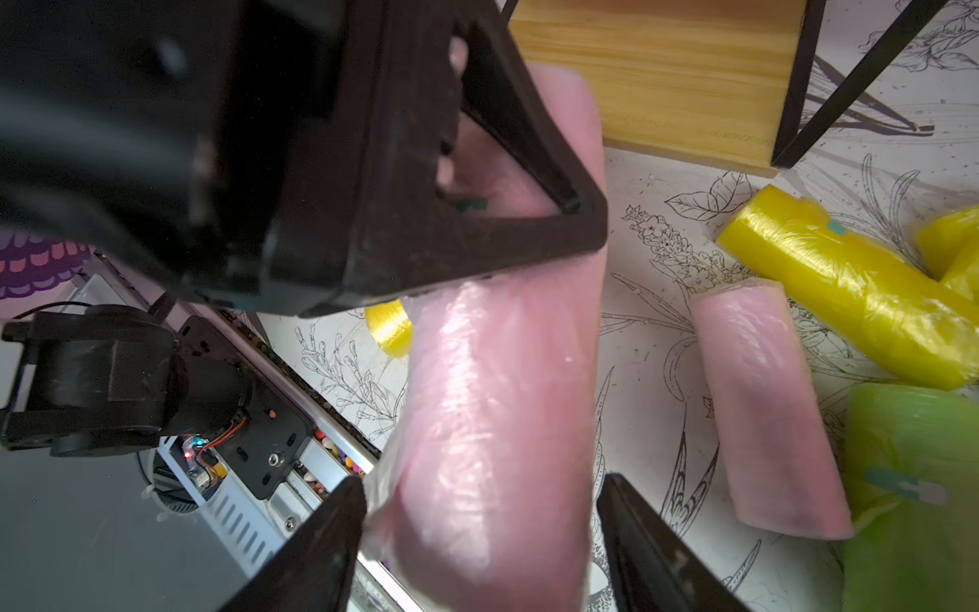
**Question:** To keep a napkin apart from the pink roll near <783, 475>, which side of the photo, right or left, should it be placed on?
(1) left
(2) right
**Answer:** 1

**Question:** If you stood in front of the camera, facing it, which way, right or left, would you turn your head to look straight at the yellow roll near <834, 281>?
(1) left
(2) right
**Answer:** 1

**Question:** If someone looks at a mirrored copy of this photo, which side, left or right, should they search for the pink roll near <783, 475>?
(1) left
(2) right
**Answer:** 1

